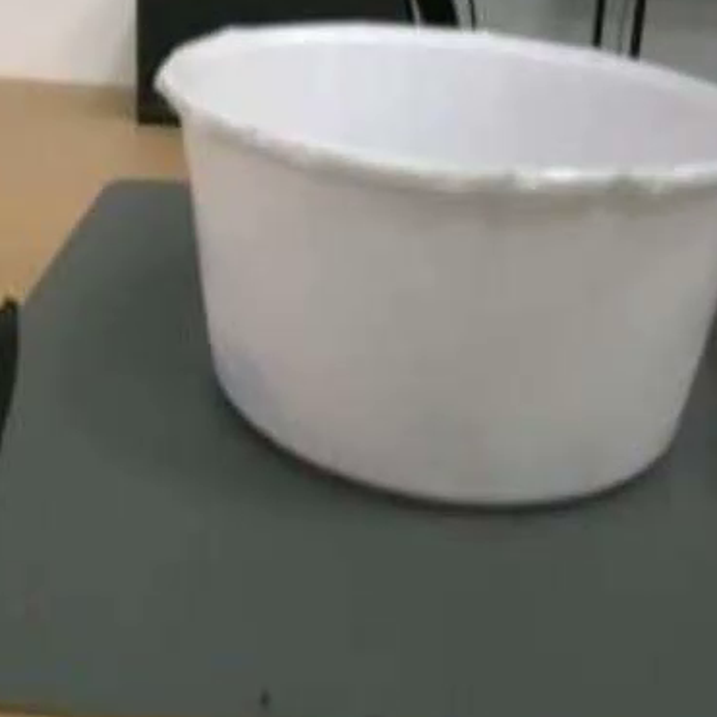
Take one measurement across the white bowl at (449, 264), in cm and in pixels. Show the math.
Actual size ≈ 17.3 cm
Edge pixels: (197, 226), (713, 305)
Size in pixels = √((713 - 197)² + (305 - 226)²) = 522 px
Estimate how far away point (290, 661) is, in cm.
25.1
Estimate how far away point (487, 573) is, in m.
0.286
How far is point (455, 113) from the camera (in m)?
0.458
